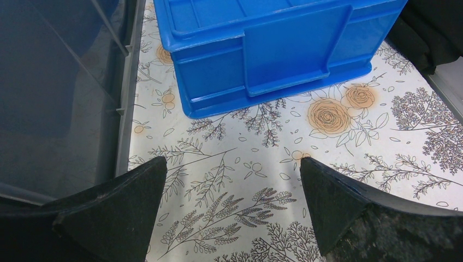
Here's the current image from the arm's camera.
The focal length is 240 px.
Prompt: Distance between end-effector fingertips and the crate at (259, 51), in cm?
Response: Approximately 9 centimeters

